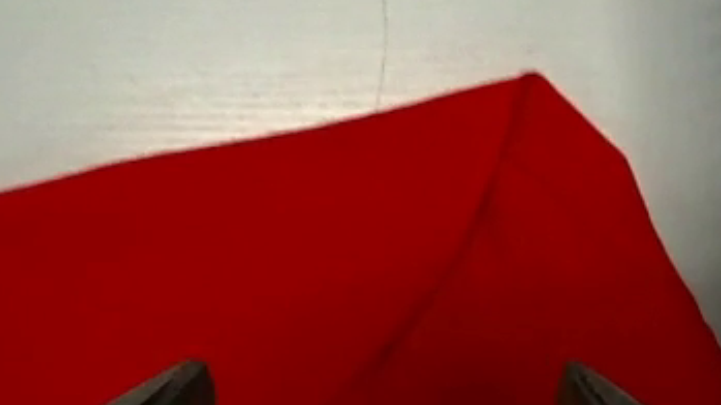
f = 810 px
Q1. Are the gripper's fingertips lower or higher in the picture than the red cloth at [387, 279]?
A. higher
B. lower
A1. B

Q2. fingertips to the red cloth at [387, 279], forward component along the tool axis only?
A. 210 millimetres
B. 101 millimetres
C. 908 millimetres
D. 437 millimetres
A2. B

